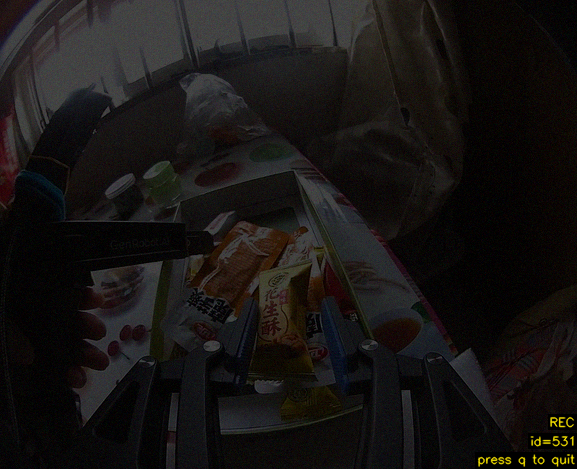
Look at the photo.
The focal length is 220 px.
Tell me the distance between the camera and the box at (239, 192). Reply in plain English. Depth: 25.5 cm.
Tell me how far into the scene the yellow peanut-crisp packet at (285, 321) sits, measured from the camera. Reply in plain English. Maybe 11.2 cm.
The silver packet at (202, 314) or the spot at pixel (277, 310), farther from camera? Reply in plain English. The silver packet at (202, 314), I'd say.
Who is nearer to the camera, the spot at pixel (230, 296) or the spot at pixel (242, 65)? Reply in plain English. The spot at pixel (230, 296) is closer.
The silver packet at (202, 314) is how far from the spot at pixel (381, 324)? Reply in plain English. approx 13.0 cm
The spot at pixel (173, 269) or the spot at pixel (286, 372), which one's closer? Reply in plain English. The nearer one is the spot at pixel (286, 372).
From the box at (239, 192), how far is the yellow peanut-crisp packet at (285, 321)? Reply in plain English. Close to 18.6 cm.
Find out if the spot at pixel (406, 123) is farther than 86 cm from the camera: No.
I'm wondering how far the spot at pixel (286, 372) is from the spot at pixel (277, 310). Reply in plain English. The distance is about 3.4 cm.
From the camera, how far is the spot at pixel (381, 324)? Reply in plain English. The camera is 14.7 cm from the spot at pixel (381, 324).
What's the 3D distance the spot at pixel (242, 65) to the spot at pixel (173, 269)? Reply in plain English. Estimated: 56.7 cm.
